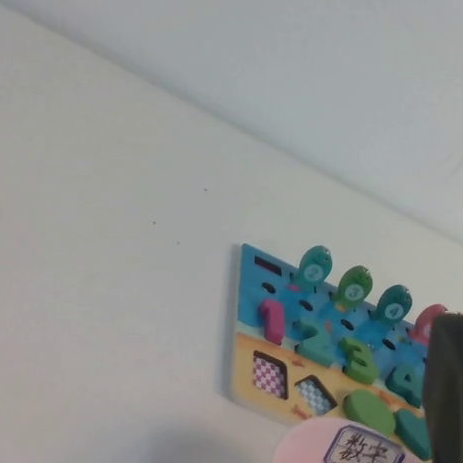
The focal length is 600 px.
Prompt: width check, the checkered square near 269,378 vs 0.05 meters: is it wider
Response: no

Prompt: The board near 318,352 to the checkered square near 269,378, how far? Use a full sentence.
Response: In the real scene, the board near 318,352 and the checkered square near 269,378 are separated by 0.047 meters, point to point.

Prompt: Estimate the camera's range to the checkered square near 269,378. Use a full sentence.
Response: From where the picture was taken, the checkered square near 269,378 is about 0.365 meters away.

Prompt: From where this photo was taken, how far away is the board near 318,352? Use a full sentence.
Response: The board near 318,352 has a depth from the camera of 0.397 meters.

